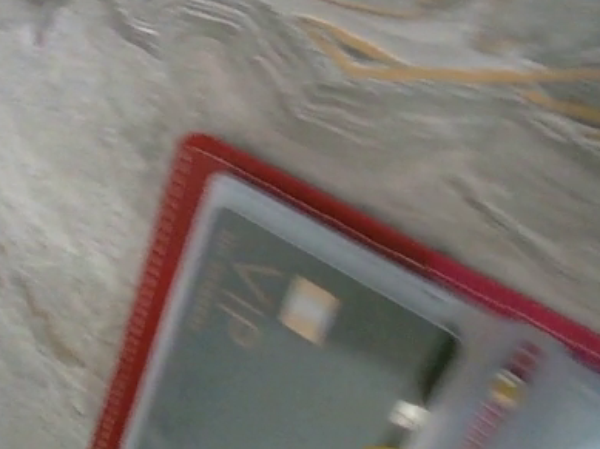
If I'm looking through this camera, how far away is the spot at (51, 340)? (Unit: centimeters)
17.0 cm
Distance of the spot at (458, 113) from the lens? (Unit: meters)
0.110 m
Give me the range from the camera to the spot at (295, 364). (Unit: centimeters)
11.9 cm
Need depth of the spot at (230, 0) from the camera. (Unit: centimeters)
12.6 cm
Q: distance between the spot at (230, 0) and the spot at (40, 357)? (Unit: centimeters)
11.7 cm
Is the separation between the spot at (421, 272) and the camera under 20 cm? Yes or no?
Yes
